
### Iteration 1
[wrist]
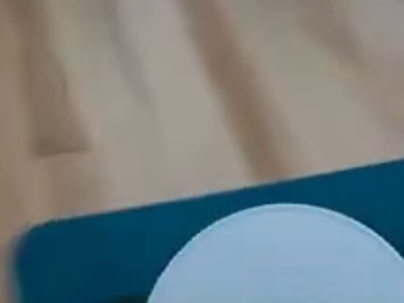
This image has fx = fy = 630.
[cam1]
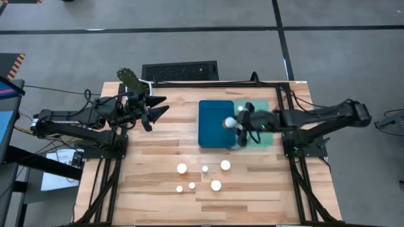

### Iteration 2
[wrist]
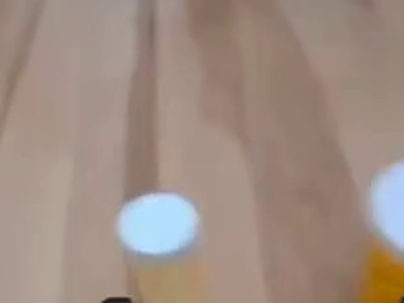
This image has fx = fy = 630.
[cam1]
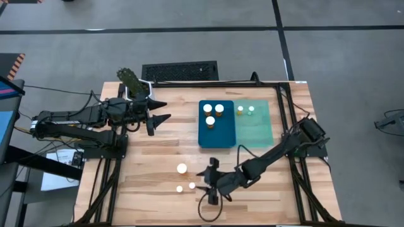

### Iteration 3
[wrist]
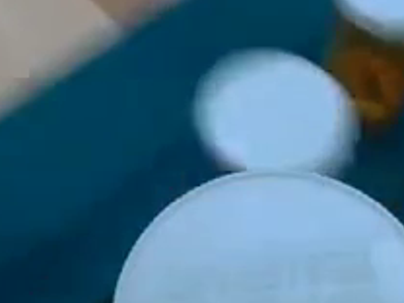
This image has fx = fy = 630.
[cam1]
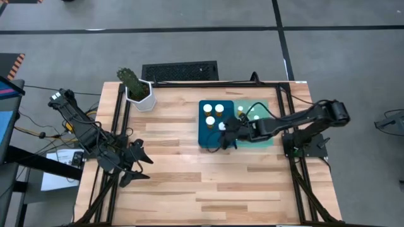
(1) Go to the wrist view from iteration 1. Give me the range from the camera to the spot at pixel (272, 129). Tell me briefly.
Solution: Maybe 439 millimetres.
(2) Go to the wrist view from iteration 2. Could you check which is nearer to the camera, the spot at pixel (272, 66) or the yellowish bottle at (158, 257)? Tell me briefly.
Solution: The nearer one is the yellowish bottle at (158, 257).
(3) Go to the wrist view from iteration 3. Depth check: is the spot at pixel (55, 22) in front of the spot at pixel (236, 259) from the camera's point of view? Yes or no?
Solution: no
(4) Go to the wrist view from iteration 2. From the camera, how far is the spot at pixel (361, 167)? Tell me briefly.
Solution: Around 299 millimetres.
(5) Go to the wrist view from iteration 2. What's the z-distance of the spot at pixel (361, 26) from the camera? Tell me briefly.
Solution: I'd say 379 millimetres.
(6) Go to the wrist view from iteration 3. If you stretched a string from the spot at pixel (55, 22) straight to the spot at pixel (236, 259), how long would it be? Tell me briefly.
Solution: Roughly 253 millimetres.
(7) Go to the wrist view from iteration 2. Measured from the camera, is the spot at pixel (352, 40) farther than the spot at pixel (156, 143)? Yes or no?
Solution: yes
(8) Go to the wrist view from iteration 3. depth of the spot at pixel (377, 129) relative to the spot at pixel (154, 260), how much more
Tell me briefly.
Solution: 187 millimetres, approximately.
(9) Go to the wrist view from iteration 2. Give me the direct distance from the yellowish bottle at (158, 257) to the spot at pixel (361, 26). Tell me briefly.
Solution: Around 236 millimetres.
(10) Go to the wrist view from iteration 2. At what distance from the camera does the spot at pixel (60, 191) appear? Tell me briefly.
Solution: Around 302 millimetres.
